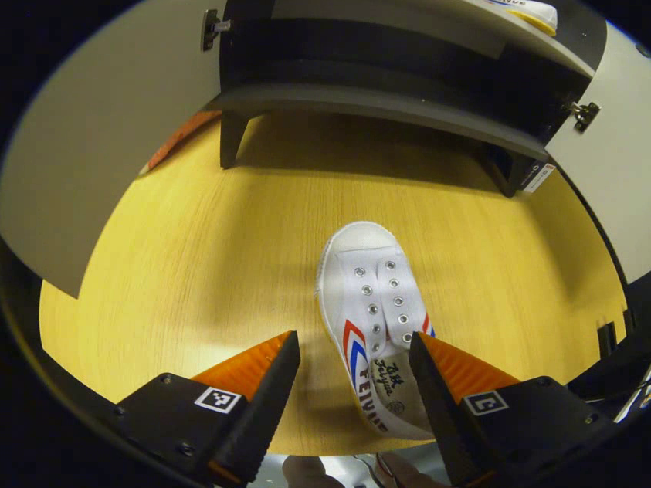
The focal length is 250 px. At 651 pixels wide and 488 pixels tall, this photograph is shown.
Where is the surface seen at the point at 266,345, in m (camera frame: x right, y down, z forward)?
(-0.038, 0.070, 0.138)

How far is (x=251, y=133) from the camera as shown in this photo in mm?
365

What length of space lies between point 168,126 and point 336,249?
190mm

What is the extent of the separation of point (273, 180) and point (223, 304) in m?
0.184

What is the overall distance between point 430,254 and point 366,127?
287 millimetres

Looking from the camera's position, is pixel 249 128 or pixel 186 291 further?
pixel 249 128

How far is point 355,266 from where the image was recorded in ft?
0.645

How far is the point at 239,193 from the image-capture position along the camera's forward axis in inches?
11.46

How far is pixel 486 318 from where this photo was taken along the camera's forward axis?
0.691 ft

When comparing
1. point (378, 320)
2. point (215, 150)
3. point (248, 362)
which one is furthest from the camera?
point (215, 150)

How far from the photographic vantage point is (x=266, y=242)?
255mm

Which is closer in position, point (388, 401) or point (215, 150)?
point (388, 401)

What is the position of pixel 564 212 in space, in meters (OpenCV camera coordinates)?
(0.464, -0.067, 0.312)

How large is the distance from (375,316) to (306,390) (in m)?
0.096

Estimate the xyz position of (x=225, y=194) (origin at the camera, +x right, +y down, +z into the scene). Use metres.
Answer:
(-0.128, -0.068, 0.289)

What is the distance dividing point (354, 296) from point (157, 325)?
20.1 centimetres

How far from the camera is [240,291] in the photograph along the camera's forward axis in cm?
22.4

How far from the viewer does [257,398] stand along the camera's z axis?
0.084 m

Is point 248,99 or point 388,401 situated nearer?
point 388,401

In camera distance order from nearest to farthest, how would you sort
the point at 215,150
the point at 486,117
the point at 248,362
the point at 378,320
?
the point at 248,362 → the point at 378,320 → the point at 486,117 → the point at 215,150

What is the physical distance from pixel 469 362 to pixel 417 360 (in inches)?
1.38

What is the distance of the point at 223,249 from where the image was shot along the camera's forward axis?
0.248 meters

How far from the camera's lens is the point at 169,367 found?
6.83 inches
